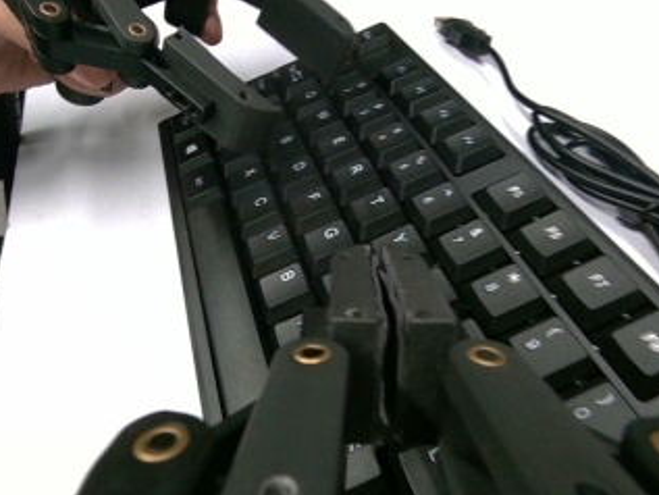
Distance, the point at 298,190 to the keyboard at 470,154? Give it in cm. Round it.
Approx. 6 cm.
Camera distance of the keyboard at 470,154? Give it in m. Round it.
Approx. 0.16 m.
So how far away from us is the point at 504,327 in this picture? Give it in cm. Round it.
Approx. 12 cm.
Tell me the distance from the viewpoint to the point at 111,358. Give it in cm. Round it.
Approx. 17 cm.
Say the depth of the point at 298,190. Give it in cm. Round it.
Approx. 17 cm.
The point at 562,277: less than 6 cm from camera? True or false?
False.
